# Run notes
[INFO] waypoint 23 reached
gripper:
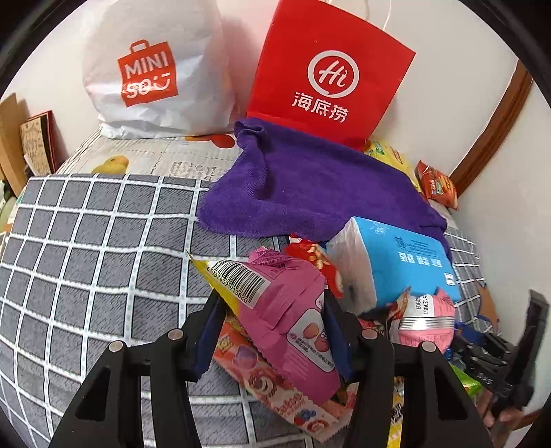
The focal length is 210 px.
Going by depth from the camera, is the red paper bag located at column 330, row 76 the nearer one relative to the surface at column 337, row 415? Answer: no
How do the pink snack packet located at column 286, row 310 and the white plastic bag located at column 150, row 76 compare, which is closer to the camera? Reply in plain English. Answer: That's the pink snack packet.
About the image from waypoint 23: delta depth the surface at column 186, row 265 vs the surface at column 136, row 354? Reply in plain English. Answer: The gap is 0.105m.
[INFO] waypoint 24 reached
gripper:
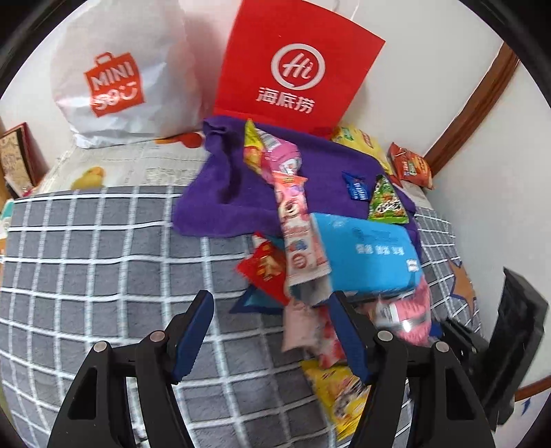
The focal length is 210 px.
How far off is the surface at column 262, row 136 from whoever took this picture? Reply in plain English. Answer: About 0.239m.
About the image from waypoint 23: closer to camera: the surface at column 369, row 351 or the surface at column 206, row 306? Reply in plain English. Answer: The surface at column 369, row 351.
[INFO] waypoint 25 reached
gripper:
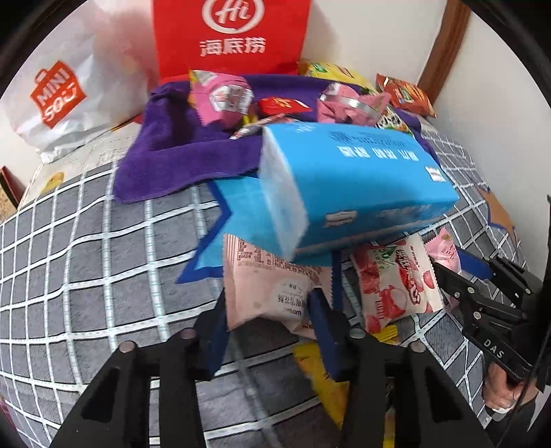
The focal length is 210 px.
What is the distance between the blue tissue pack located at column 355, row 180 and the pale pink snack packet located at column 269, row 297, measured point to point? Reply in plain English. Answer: About 0.080m, straight-line.
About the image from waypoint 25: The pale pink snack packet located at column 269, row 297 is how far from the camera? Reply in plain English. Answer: Depth: 0.104m.
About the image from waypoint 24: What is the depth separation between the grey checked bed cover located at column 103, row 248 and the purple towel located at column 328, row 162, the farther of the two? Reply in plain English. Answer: It's 0.199m deeper.
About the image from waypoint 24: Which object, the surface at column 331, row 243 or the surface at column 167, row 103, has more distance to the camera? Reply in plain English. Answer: The surface at column 167, row 103 is further away.
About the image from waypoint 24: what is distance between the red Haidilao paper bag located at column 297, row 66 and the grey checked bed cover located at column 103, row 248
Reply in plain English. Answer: That's roughly 0.355m.
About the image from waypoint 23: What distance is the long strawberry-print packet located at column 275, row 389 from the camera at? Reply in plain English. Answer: The camera is 0.112m from the long strawberry-print packet located at column 275, row 389.
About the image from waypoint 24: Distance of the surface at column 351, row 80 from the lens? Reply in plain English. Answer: 0.262m or so.
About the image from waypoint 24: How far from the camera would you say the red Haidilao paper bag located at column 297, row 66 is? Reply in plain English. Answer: The depth is 0.244m.
